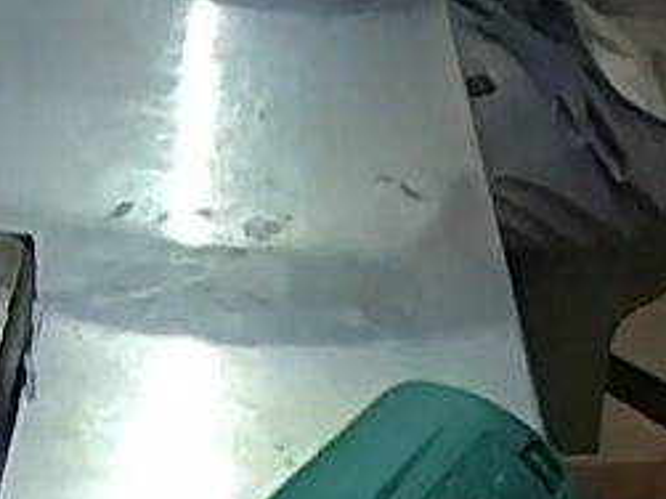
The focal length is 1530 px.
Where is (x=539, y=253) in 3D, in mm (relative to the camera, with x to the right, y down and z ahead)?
(147, 3, 1097)

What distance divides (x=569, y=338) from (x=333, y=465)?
956mm

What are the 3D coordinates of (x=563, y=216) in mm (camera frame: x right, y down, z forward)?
(163, -23, 1092)

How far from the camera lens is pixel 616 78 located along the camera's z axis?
109.1cm

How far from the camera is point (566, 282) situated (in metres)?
1.119

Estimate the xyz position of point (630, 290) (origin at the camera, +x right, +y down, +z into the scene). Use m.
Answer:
(0.222, 0.031, 1.150)

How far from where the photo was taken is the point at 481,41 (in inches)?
44.39

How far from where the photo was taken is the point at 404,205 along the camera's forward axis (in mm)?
1672

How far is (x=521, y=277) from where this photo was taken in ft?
3.655

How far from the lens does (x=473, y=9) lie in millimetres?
1169

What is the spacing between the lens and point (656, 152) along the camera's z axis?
107.8 centimetres

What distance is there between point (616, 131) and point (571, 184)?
1.86 inches

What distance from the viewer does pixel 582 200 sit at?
1.089 m

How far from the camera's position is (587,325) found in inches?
45.84

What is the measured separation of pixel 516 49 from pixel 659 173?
0.133 meters
